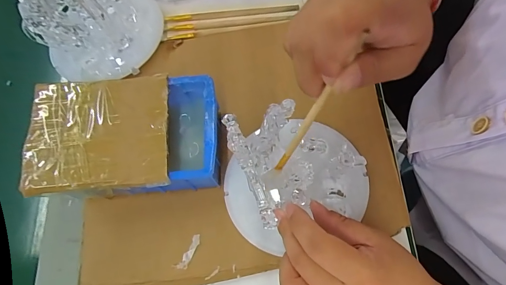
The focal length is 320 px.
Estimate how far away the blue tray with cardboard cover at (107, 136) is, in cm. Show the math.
Endpoints: (24, 139), (218, 133)
Actual size ~ 17.6 cm
Size in pixels = sqrt((218 - 24)**2 + (139 - 133)**2) = 194 px
Depth = focal length * actual size / size in pixels = 320 * 17.6 / 194 = 29.0 cm
